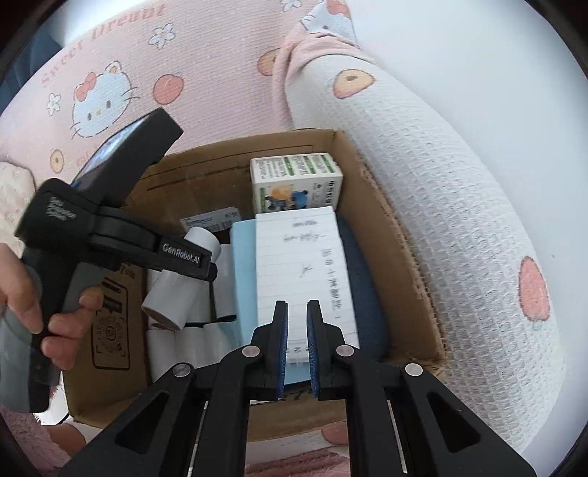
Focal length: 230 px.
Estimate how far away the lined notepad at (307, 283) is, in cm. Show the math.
Physical span ≈ 7.4 cm
Edges: (257, 291), (348, 277)
Span in the image = √((348 − 257)² + (291 − 277)²) = 92 px
Distance from the camera = focal length × physical span / span in the image = 230 × 7.4 / 92 = 18.5 cm
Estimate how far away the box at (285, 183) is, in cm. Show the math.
Physical span ≈ 8.6 cm
Edges: (252, 186), (342, 179)
Span in the image = √((342 − 252)² + (186 − 179)²) = 90 px
Distance from the camera = focal length × physical span / span in the image = 230 × 8.6 / 90 = 22.0 cm
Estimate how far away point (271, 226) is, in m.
0.202
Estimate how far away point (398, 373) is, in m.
0.069
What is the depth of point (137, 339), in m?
0.212
